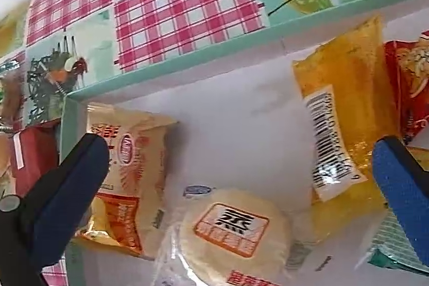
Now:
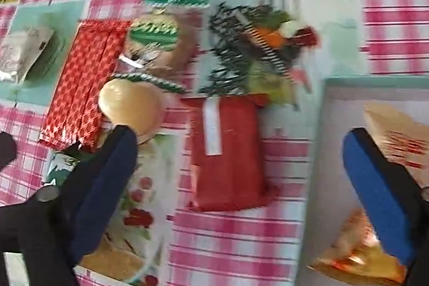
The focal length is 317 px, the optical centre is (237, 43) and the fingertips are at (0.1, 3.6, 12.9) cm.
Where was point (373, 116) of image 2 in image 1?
[89, 116]
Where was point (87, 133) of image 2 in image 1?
out of view
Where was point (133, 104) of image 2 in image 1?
out of view
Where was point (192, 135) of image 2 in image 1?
[11, 158]
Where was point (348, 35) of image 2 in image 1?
[106, 54]
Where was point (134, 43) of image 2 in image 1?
out of view
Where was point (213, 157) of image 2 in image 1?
[21, 170]
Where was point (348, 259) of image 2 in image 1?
[87, 231]
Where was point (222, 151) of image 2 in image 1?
[24, 165]
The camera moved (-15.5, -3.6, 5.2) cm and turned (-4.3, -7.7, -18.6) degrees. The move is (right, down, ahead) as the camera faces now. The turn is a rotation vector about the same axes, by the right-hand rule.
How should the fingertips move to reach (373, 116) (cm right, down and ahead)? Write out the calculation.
Match in image 1: (89, 116)
Lens distortion: too large to triangulate
Depth by eye ~ 15.7 cm
Right of the camera ~ 7.4 cm
Down from the camera ~ 4.0 cm
Offset = (right, down, depth) - fingertips = (7.4, 4.0, 15.7) - (0.1, 3.6, 12.9) = (7.3, 0.4, 2.8) cm
Between the fingers? no
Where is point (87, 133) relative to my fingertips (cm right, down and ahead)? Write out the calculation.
Match in image 1: out of view, so can't triangulate
Depth by eye ~ 21.7 cm
Right of the camera ~ -11.5 cm
Down from the camera ~ 6.9 cm
Offset = (right, down, depth) - fingertips = (-11.5, 6.9, 21.7) - (0.1, 3.6, 12.9) = (-11.6, 3.3, 8.8) cm
Between the fingers? no
